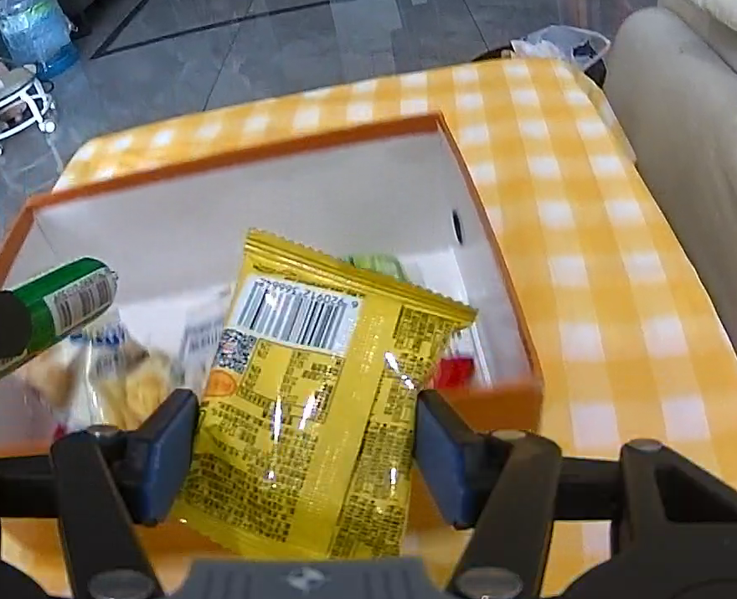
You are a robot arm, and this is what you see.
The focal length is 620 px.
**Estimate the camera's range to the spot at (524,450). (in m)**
approximately 0.096 m

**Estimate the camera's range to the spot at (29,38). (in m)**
approximately 1.971 m

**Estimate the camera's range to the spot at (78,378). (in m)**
approximately 0.309 m

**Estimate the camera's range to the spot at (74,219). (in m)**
approximately 0.402 m

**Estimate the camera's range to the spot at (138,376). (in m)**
approximately 0.323 m

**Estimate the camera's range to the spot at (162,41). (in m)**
approximately 2.140 m

